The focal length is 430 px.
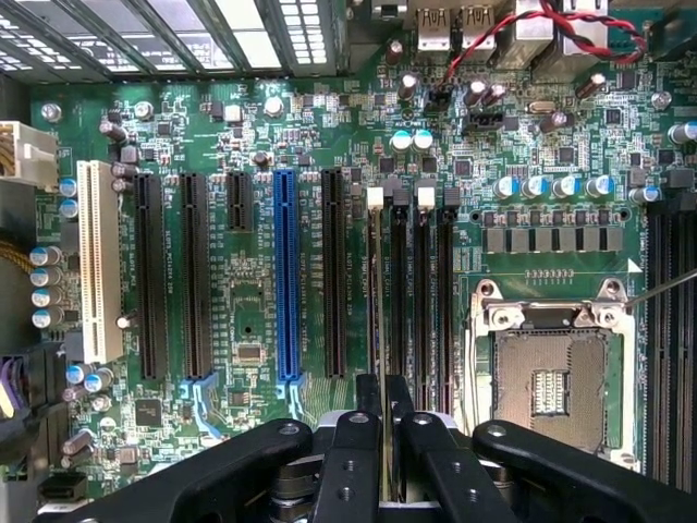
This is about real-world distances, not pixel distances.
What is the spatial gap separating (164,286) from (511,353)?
15.8cm

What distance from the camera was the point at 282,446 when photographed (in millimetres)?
97

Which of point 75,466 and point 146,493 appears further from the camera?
point 75,466

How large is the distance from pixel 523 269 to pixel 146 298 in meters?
0.167

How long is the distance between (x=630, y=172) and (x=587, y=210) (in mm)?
25

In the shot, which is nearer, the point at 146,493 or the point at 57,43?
the point at 146,493

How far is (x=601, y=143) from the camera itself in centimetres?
18.9

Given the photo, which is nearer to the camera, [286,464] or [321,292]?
[286,464]

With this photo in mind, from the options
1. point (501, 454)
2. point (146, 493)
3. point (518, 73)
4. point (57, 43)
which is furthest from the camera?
point (518, 73)

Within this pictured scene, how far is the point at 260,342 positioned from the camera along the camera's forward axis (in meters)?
0.195

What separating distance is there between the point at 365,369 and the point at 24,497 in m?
0.164

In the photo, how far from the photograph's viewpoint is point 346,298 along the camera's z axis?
193mm

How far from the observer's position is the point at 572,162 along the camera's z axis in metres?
0.189

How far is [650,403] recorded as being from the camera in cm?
19.2

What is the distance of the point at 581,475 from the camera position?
0.274ft

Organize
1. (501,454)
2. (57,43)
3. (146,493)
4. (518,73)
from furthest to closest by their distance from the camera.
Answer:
(518,73) → (57,43) → (501,454) → (146,493)

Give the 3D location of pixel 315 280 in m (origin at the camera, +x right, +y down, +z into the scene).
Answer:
(-0.015, 0.006, 0.193)

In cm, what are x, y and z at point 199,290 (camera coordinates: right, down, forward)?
(-6.5, 1.0, 18.7)

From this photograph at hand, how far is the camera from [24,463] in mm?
171

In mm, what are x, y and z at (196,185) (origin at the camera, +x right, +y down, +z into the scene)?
(-65, -35, 183)

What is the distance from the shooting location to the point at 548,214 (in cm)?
18.9

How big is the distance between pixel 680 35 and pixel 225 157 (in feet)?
0.644

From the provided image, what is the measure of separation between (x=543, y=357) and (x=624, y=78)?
12.9 centimetres
